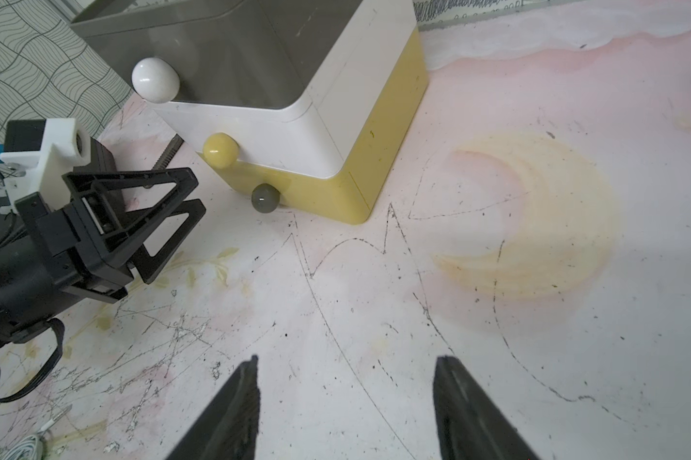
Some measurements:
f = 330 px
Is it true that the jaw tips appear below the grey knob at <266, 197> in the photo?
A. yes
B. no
A

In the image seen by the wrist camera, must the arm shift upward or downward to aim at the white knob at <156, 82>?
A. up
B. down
A

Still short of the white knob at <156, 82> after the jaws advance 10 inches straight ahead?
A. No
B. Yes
A

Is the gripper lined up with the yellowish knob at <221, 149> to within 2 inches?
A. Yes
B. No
B

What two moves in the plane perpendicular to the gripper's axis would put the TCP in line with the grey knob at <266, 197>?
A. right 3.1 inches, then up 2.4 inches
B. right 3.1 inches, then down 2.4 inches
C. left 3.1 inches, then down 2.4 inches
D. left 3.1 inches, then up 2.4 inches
C

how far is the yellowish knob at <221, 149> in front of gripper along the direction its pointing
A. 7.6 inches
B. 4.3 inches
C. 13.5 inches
A

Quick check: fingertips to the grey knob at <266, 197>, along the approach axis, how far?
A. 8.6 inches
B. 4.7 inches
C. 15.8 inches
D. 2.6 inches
A

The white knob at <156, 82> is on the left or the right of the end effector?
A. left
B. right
A

